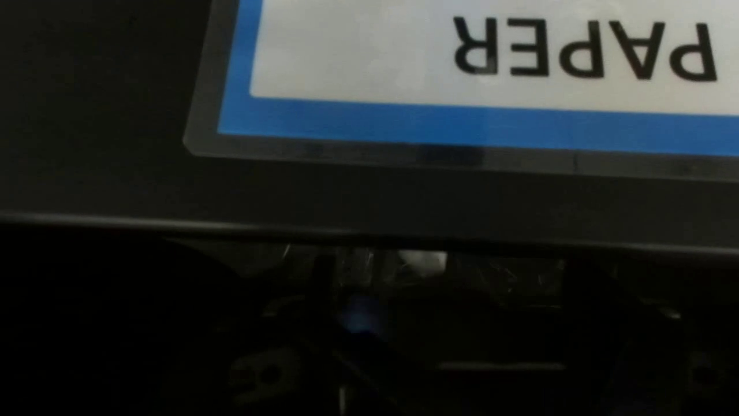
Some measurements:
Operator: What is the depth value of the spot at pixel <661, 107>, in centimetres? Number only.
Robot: 10.9
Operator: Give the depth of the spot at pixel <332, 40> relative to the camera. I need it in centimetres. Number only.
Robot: 11.7
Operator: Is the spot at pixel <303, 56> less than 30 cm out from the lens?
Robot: yes
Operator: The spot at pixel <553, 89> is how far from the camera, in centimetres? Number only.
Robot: 11.1
